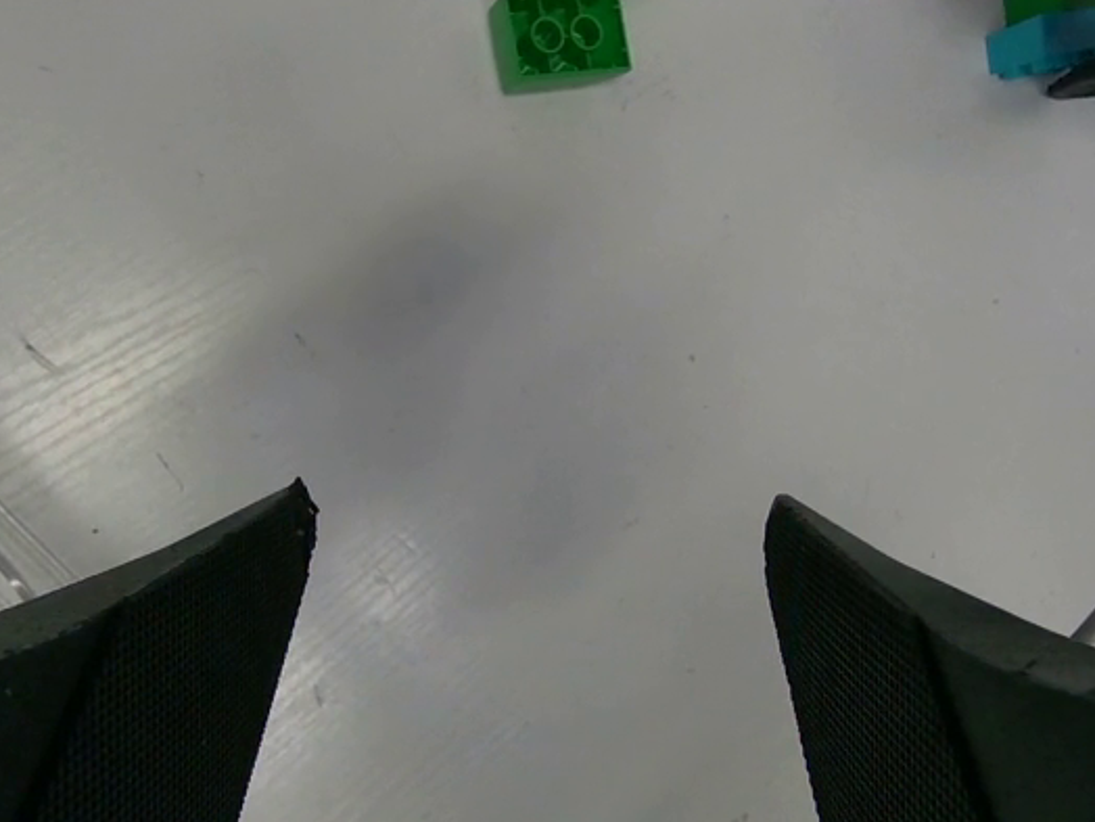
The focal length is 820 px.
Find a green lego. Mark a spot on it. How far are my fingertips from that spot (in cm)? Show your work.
Where the fingertips would meet: at (533, 510), depth ≈ 14.9 cm
Green lego: at (556, 36), depth ≈ 30.6 cm
Forward = object depth − fingertip depth = 30.6 − 14.9 = 15.7 cm
Right of the fingertips ≈ 0.3 cm
Down from the fingertips ≈ -15.9 cm
Straight-line distance = √(forward² + right² + down²) = √(15.7² + 0.3² + (-15.9)²) = 22.3 cm
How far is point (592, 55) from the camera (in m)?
0.313
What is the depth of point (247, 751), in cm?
12.2
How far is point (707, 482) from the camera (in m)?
0.369
